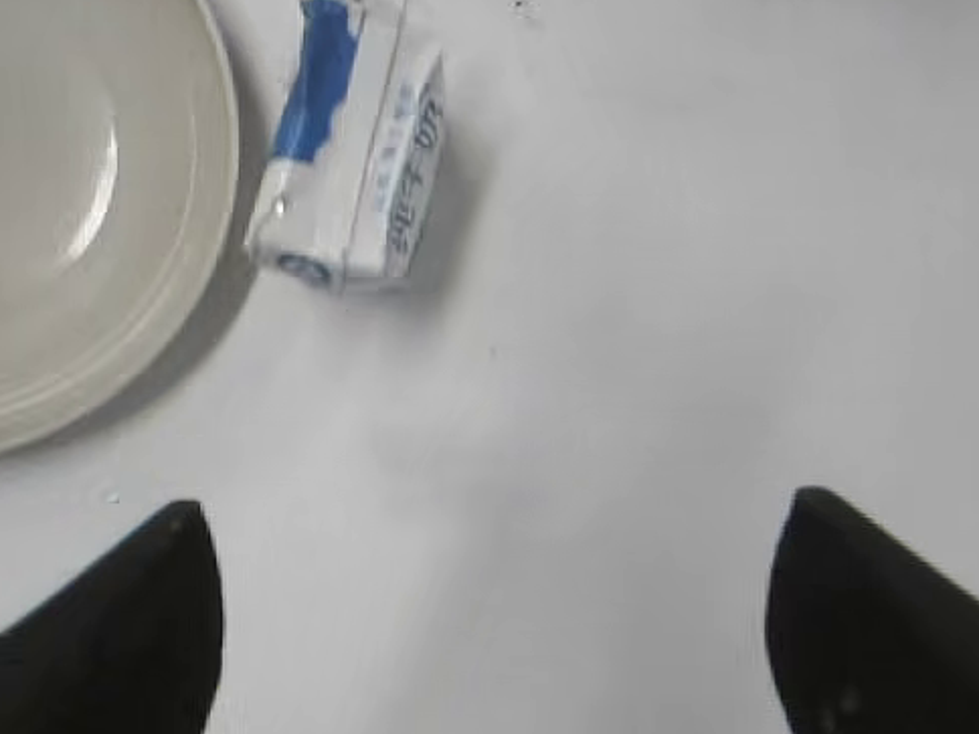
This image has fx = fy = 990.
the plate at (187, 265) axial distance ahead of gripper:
0.215 metres
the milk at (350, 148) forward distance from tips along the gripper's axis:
0.145 metres
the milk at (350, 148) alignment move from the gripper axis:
left: 0.034 metres, up: 0.022 metres
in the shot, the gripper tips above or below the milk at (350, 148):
below
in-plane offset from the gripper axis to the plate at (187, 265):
left: 0.100 metres, down: 0.031 metres
